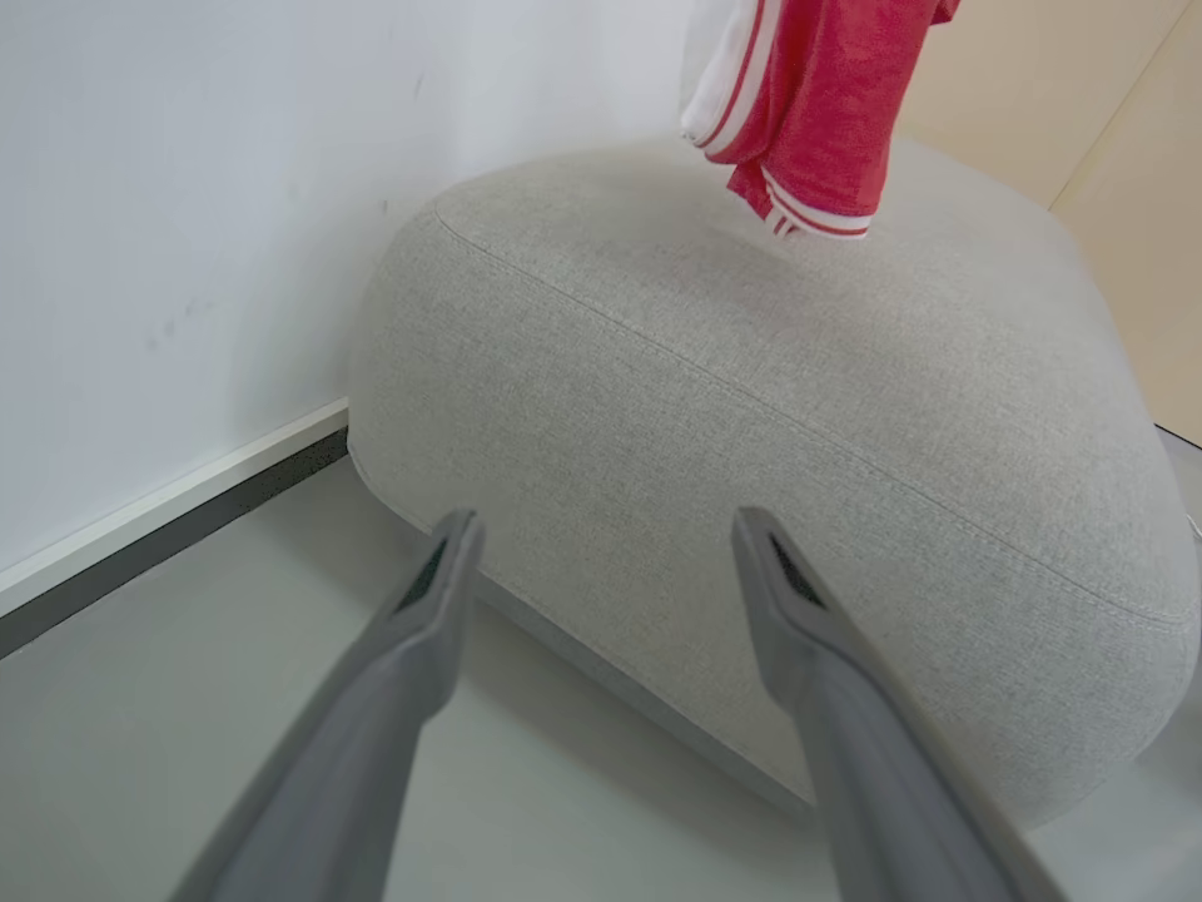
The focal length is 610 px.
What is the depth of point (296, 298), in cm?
49.3
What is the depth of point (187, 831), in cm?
38.0
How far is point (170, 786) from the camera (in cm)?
39.6
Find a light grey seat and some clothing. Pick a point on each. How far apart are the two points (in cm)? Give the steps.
Light grey seat: pixel (794, 440), depth ≈ 32.3 cm
Clothing: pixel (806, 112), depth ≈ 29.6 cm
Difference in the image plane ≈ 16.1 cm
Depth difference = 32.3 − 29.6 = 2.7 cm
Total distance = √(difference in the image plane² + depth difference²) = √(16.1² + 2.7²) = 16.3 cm
